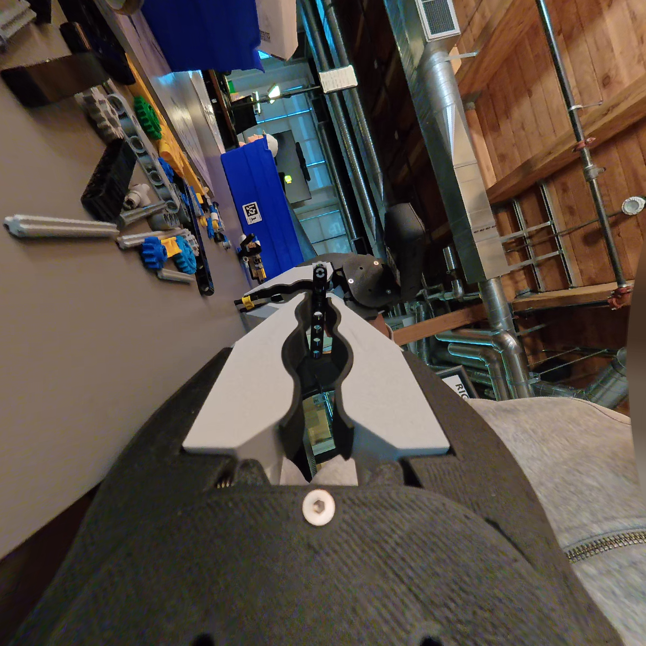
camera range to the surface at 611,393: 75.2 inches
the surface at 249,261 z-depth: 16.1 inches
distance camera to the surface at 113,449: 2.8 inches
